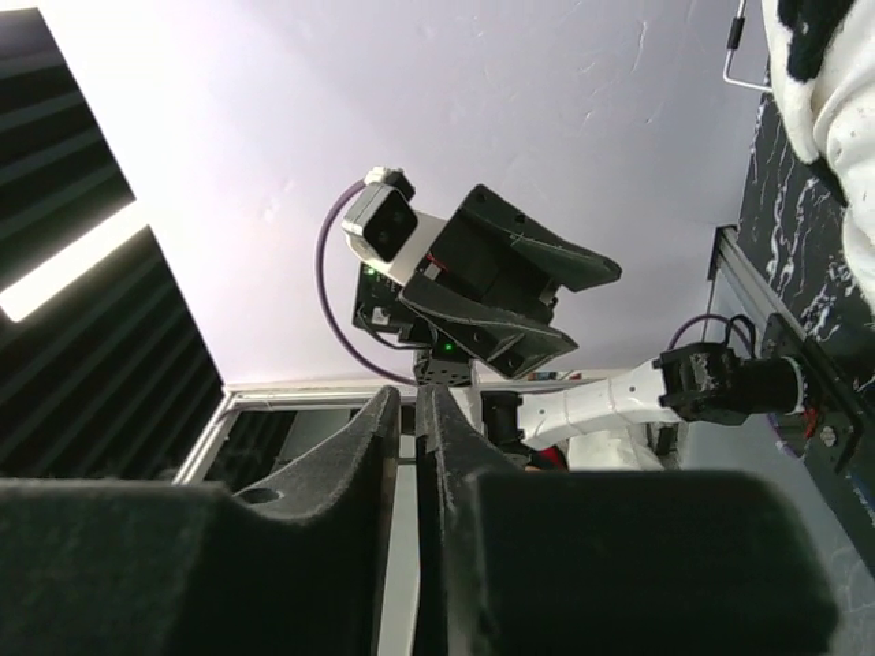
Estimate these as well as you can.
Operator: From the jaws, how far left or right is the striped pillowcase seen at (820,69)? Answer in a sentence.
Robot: That's 163 mm right.
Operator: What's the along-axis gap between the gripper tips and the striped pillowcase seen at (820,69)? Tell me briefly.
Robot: About 131 mm.
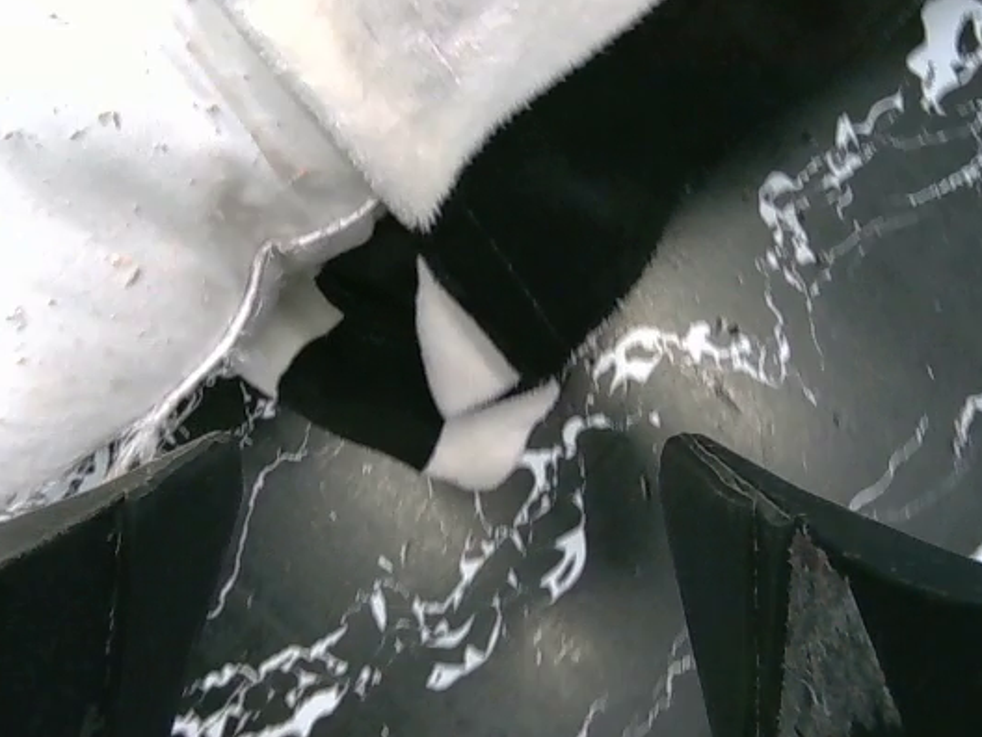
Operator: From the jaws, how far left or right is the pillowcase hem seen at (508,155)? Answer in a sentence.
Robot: That's 13 mm right.
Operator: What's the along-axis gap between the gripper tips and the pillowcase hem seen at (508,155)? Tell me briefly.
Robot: About 60 mm.
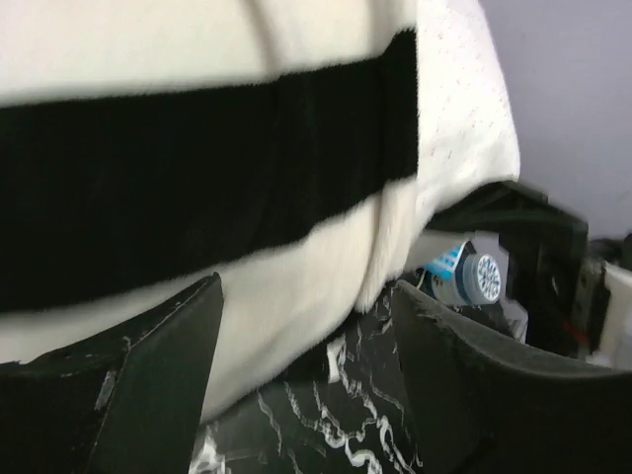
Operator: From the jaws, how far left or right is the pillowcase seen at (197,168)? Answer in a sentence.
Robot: That's 39 mm left.
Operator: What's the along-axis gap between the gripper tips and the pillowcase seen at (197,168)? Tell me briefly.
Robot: About 28 mm.
